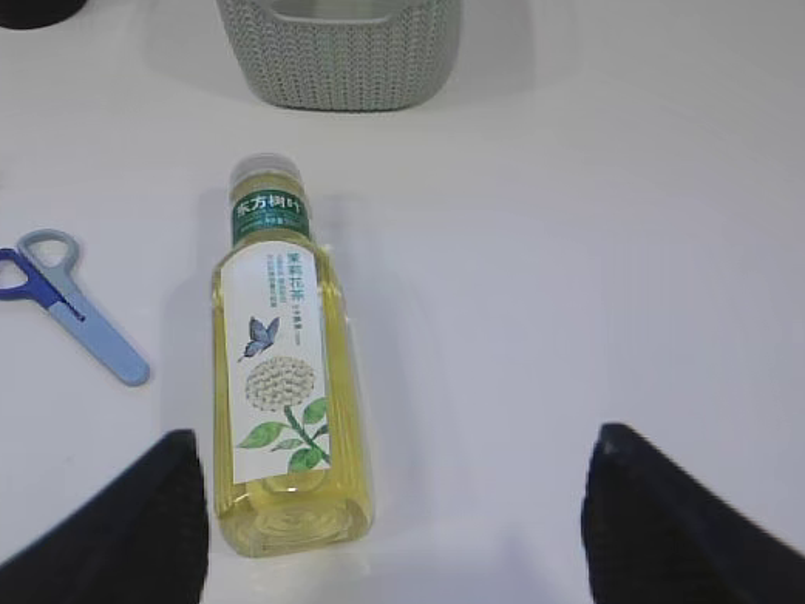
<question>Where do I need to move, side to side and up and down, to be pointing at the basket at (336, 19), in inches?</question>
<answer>Jog 1.0 in to the left and 1.3 in up.</answer>
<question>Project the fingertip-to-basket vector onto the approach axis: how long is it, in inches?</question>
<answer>About 14.3 in along the axis.</answer>
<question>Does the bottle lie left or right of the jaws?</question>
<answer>My answer: left.</answer>
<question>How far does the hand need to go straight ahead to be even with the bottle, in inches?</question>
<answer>That'd be 6.9 in.</answer>
